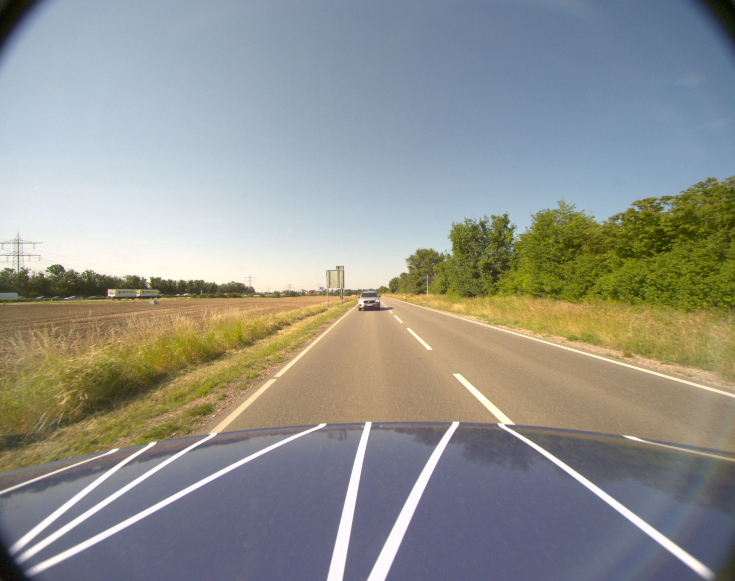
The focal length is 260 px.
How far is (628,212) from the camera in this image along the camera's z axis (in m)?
9.49

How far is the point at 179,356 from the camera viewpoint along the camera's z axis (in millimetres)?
6036

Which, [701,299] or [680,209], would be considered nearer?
[701,299]

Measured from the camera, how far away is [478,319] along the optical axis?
45.5ft

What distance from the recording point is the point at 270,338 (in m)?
10.7

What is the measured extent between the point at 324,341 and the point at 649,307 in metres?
11.2

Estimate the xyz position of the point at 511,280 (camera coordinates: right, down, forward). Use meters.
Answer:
(10.33, -0.91, 18.69)

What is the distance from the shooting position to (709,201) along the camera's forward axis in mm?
7940

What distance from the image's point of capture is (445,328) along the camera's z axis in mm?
10975

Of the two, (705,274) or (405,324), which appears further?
(405,324)

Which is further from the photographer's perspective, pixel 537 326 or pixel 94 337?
pixel 94 337

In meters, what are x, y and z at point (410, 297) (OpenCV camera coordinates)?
(7.11, 0.74, 43.79)

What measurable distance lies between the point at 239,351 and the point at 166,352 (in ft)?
7.47

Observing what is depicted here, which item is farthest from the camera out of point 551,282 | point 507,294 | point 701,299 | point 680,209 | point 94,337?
point 507,294

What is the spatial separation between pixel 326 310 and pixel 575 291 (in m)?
18.6

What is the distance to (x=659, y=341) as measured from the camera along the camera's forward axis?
6.80 metres

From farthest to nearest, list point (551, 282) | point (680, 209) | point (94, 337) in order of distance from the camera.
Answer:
point (94, 337)
point (551, 282)
point (680, 209)

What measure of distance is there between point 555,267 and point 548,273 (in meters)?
0.48

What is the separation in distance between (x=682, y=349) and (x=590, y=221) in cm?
1028

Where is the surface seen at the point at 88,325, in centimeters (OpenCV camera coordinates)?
(-1997, 231, 1840)

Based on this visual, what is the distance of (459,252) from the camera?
23558mm

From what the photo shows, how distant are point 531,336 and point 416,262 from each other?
3697 centimetres

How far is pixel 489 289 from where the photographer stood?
2075 centimetres
